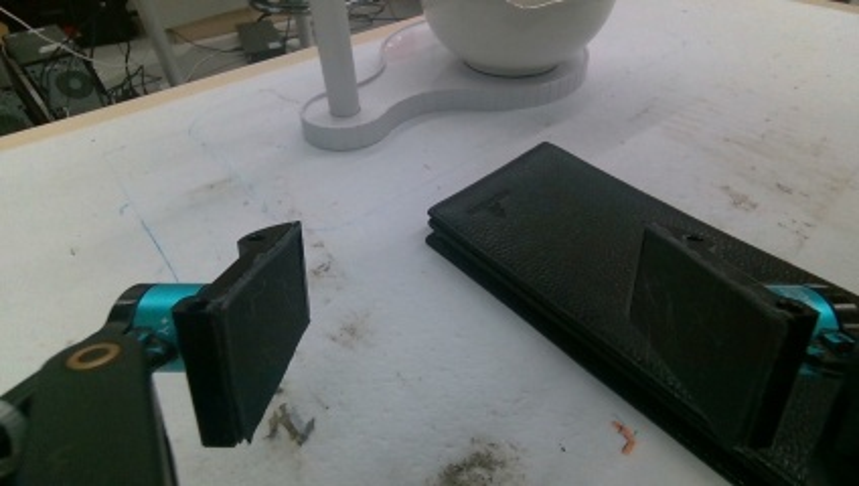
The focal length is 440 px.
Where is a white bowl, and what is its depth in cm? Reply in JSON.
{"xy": [513, 37], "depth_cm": 27.8}
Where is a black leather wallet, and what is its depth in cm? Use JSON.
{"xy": [620, 248], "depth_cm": 19.0}
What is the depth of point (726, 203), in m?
0.24
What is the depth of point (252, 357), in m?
0.08
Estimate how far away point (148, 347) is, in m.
0.07
